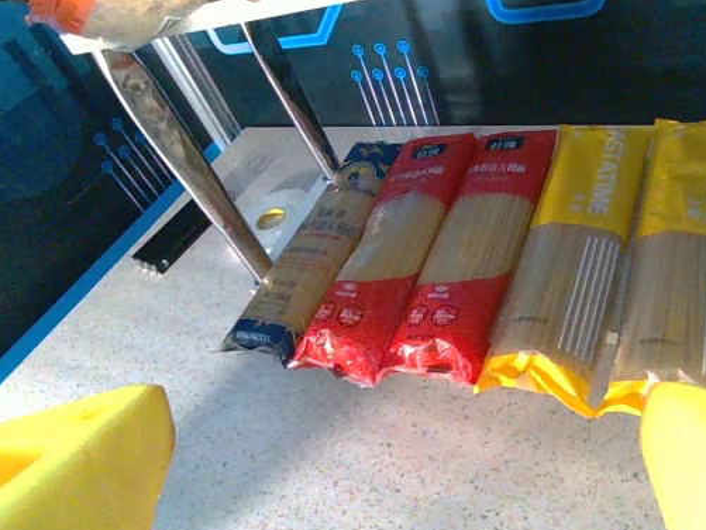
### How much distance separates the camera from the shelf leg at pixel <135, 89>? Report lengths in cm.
41.7 centimeters.

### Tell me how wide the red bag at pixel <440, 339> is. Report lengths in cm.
7.3 centimeters.

